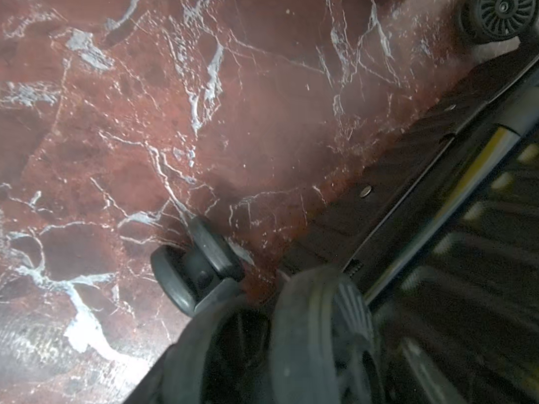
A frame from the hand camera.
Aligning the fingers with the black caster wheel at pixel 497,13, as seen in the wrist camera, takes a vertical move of 6.6 cm up.
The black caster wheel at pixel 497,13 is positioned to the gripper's right.
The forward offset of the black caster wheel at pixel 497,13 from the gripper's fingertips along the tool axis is 26.5 cm.
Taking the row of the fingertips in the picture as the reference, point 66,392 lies below it.
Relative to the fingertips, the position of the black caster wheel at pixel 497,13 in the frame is higher.
